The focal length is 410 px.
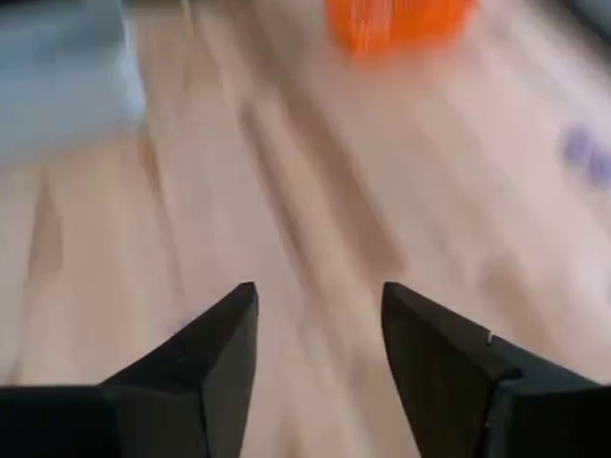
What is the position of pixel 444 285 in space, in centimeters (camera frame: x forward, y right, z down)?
(33.4, 11.1, 4.5)

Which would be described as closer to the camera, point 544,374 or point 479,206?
point 544,374

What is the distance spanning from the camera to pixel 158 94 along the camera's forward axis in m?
0.435

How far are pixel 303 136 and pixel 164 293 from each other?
199mm

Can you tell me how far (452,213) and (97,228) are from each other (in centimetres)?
31.2

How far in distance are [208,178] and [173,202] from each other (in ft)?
0.129

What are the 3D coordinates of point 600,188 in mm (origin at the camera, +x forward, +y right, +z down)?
(382, 266, -36)

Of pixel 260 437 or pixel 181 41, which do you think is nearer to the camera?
pixel 260 437

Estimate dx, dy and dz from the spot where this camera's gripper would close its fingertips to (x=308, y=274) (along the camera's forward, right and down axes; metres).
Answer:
(0.226, -0.003, 0.018)

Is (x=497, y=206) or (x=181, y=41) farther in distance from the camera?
(x=181, y=41)

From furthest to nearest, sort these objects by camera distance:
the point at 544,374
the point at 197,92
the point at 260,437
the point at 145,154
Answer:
the point at 197,92, the point at 145,154, the point at 260,437, the point at 544,374

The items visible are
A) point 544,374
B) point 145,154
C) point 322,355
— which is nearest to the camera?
point 544,374

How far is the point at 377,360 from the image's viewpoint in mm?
303

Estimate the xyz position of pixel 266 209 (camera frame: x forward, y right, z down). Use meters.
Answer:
(0.366, -0.035, -0.018)

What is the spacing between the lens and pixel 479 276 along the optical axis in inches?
13.31

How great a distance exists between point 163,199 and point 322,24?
294 millimetres

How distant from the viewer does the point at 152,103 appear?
428 mm

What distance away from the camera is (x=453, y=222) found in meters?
0.363

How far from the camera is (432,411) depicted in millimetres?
78

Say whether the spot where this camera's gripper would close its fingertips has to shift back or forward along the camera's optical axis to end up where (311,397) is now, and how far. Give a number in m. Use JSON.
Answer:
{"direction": "forward", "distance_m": 0.180}

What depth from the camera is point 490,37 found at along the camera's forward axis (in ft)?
1.594

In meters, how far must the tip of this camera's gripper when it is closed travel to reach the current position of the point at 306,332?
0.211

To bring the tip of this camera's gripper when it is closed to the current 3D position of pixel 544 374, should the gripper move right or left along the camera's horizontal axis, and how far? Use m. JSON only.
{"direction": "right", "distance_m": 0.030}

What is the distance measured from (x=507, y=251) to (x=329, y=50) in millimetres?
292

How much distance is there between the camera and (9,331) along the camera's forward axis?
1.005ft

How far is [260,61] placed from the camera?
0.463 metres

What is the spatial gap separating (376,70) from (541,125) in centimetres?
17.7
